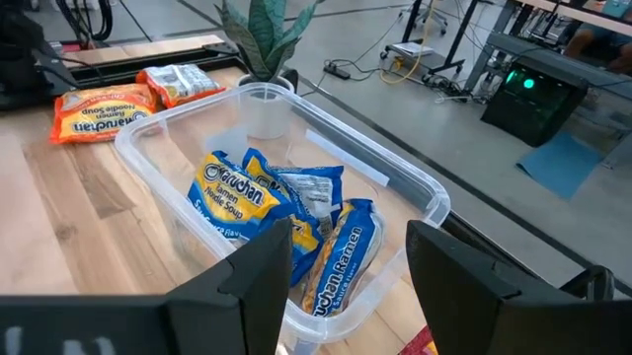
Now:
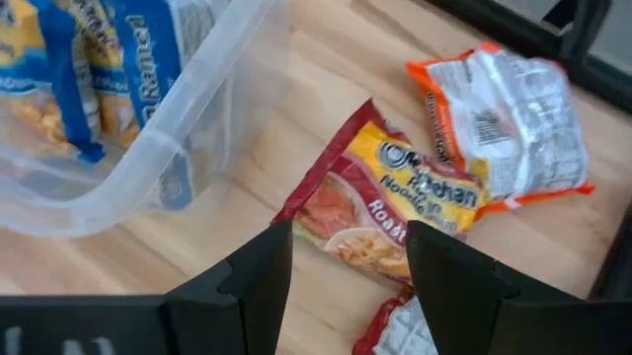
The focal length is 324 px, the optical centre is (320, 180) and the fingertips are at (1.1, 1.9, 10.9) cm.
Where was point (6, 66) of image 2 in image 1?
[228, 222]
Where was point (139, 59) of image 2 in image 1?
[345, 248]
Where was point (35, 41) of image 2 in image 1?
[260, 215]
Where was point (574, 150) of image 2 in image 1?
out of view
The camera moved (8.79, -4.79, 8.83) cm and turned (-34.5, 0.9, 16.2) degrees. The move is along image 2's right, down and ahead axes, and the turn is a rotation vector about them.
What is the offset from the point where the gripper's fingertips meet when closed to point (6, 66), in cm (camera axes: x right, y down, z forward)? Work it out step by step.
Same point in image 1: (228, 222)
Lens distortion: small
Without the rotation = (228, 222) rotated by (34.5, -0.9, -16.2) degrees = (201, 46)
Shift in x = 201 - 6 = 195 px
Pixels from centre = 201 - 320 = -119 px
Depth = (focal length * move right - pixels from centre * move ahead) / shift = (324 * 8.79 - (-119) * 8.83) / 195 = (2847.96 - (-1050.77)) / 195 = 3898.73 / 195 = 20.0 cm
Right of the camera ≈ -19.6 cm
Down from the camera ≈ -7.1 cm
Offset = (right, down, depth) - fingertips = (-19.6, -7.1, 20.0) - (1.1, 1.9, 10.9) = (-20.7, -9.0, 9.1) cm
Between the fingers? no
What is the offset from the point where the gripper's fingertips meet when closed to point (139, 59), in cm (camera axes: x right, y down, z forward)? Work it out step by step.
Same point in image 1: (345, 248)
Lens distortion: small
Without the rotation = (345, 248) rotated by (34.5, -0.9, -16.2) degrees = (331, 38)
Shift in x = 331 - 139 = 192 px
Pixels from centre = 331 - 320 = 11 px
Depth = (focal length * move right - pixels from centre * move ahead) / shift = (324 * 8.79 - 11 * 8.83) / 192 = (2847.96 - 97.13) / 192 = 2750.83 / 192 = 14.3 cm
Right of the camera = (x - centre x) * depth / focal length = (139 - 320) * 14.3 / 324 = -8.0 cm
Down from the camera = (y - centre y) * depth / focal length = (59 - 180) * 14.3 / 324 = -5.3 cm
Offset = (right, down, depth) - fingertips = (-8.0, -5.3, 14.3) - (1.1, 1.9, 10.9) = (-9.1, -7.2, 3.4) cm
Between the fingers? no
